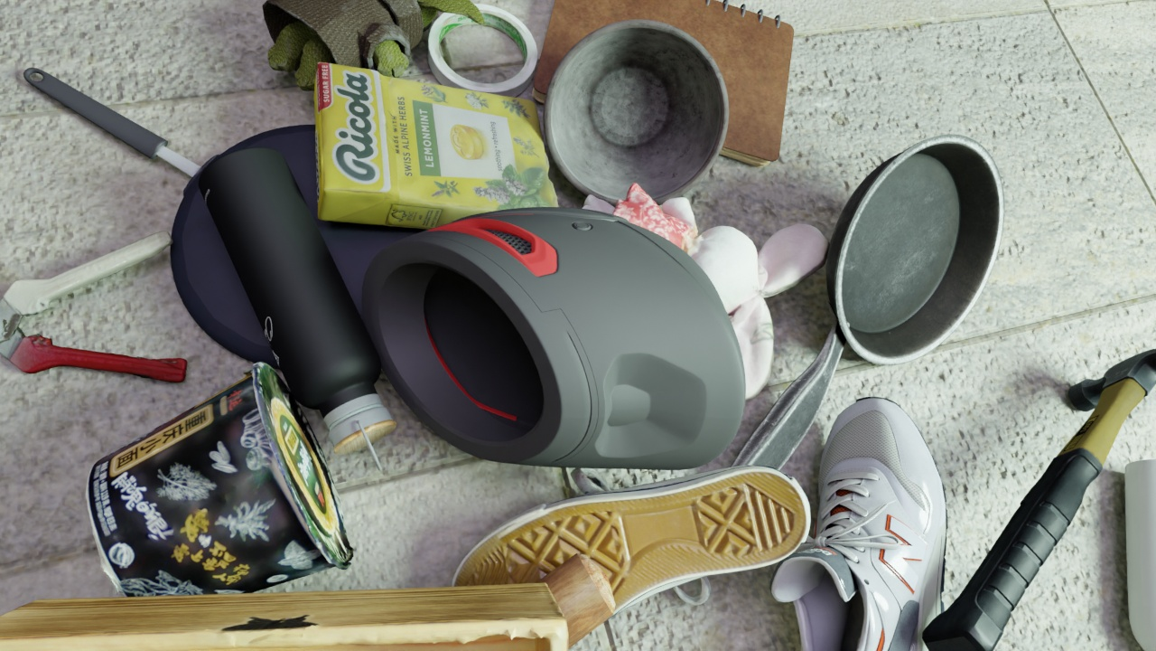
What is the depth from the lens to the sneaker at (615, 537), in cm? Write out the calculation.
Edge pixels: (452, 582), (811, 514)
Physical span across the view ≈ 24.8 cm
Apparent span = √((811 − 452)² + (582 − 514)²) = 365 px
Focal length ≈ 830 px
Depth = focal length × physical span / apparent span = 830 × 24.8 / 365 = 56.4 cm
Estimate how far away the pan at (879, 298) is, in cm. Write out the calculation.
Edge pixels: (917, 144), (776, 469)
Physical span across the view ≈ 27.9 cm
Apparent span = √((917 − 776)² + (469 − 144)²) = 354 px
Depth = focal length × physical span / apparent span = 830 × 27.9 / 354 = 65.4 cm
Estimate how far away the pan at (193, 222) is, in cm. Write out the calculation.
Edge pixels: (24, 72), (410, 232)
Physical span across the view ≈ 31.4 cm
Apparent span = √((410 − 24)² + (232 − 72)²) = 418 px
Depth = focal length × physical span / apparent span = 830 × 31.4 / 418 = 62.3 cm
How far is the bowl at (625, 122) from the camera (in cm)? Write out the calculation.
Edge pixels: (543, 112), (729, 111)
Physical span across the view ≈ 15.2 cm
Apparent span = √((729 − 543)² + (112 − 111)²) = 186 px
Depth = focal length × physical span / apparent span = 830 × 15.2 / 186 = 67.8 cm
